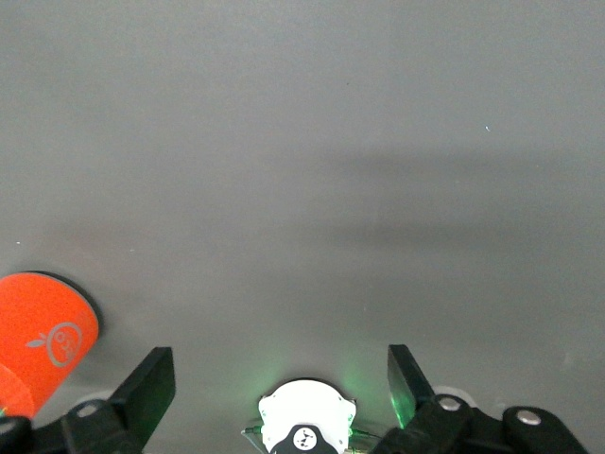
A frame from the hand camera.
**How far off is pixel (x=366, y=326) from whoever took this picture? No need to be exact. Tell me briefly.**
25 in.

**Would pixel (x=350, y=390) be farther from the viewpoint than pixel (x=205, y=146)?**
Yes.

**checking depth order, pixel (x=240, y=440) or pixel (x=167, y=330) nearer the camera? Tell me briefly.**
That would be pixel (x=167, y=330).

**How much distance lies between pixel (x=228, y=84) and pixel (x=350, y=390), point to point? No need to be exact. Tell me briefly.**
Around 22 in, point to point.

